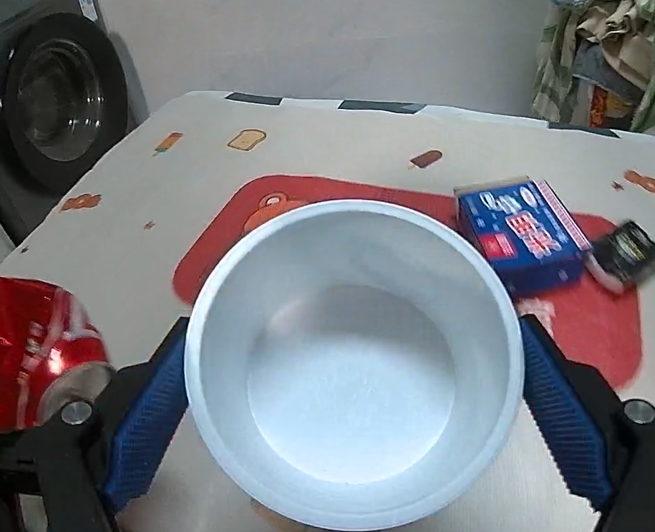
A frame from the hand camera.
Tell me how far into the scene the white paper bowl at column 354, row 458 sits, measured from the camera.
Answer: ~11.4 cm
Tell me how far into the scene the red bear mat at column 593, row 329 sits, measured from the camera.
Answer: ~26.8 cm
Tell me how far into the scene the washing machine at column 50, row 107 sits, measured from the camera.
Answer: ~100.0 cm
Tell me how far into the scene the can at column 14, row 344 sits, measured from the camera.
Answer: ~16.5 cm
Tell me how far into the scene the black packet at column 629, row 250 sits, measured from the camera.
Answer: ~28.4 cm
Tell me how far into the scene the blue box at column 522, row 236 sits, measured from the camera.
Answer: ~29.3 cm
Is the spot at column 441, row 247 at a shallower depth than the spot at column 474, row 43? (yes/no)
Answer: yes
